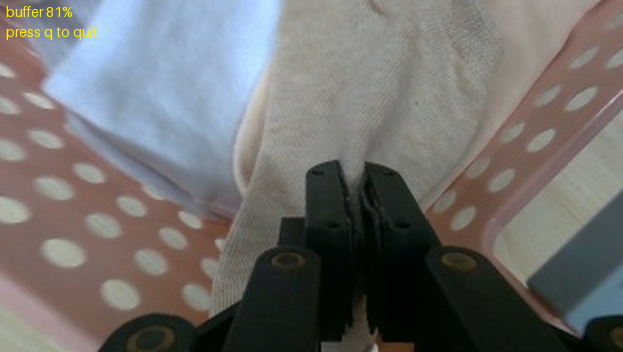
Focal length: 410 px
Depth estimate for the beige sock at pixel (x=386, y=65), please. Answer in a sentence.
Measured from the camera, the beige sock at pixel (x=386, y=65) is 11.2 centimeters away.
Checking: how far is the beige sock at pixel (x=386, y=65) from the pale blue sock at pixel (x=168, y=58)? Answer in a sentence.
Taking depth into account, the beige sock at pixel (x=386, y=65) and the pale blue sock at pixel (x=168, y=58) are 6.4 centimeters apart.
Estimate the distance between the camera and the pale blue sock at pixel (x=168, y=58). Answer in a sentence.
The scene depth at the pale blue sock at pixel (x=168, y=58) is 12.1 centimeters.
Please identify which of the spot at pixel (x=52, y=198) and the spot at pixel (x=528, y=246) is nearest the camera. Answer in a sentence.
Out of the spot at pixel (x=52, y=198) and the spot at pixel (x=528, y=246), closest to the camera is the spot at pixel (x=52, y=198).
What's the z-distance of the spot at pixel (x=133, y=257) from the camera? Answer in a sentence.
The estimated depth of the spot at pixel (x=133, y=257) from the camera is 10.4 centimeters.
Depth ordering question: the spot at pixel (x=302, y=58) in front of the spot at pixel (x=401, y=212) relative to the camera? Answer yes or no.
No.
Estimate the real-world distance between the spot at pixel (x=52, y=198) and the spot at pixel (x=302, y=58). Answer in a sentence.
The distance separating the spot at pixel (x=52, y=198) and the spot at pixel (x=302, y=58) is roughly 7.6 centimeters.
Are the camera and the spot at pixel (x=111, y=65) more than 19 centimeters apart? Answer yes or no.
No.
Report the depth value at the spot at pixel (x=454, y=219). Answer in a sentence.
The camera is separated from the spot at pixel (x=454, y=219) by 12.4 centimeters.
